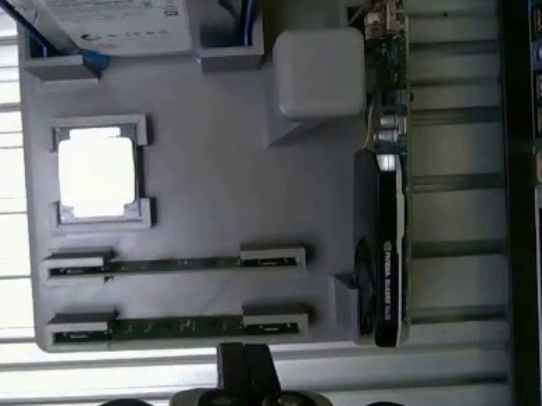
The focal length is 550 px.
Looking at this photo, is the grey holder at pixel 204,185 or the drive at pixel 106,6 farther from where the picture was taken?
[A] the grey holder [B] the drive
[A] the grey holder

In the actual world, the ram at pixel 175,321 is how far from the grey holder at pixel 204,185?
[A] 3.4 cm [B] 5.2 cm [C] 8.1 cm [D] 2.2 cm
[C] 8.1 cm

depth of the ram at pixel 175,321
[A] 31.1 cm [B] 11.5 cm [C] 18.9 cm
[A] 31.1 cm

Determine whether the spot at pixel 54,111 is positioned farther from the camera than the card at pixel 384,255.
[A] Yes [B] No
[A] Yes

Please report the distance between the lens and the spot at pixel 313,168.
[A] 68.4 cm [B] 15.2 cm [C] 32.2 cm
[C] 32.2 cm

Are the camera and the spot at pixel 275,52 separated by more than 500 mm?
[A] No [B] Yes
[A] No

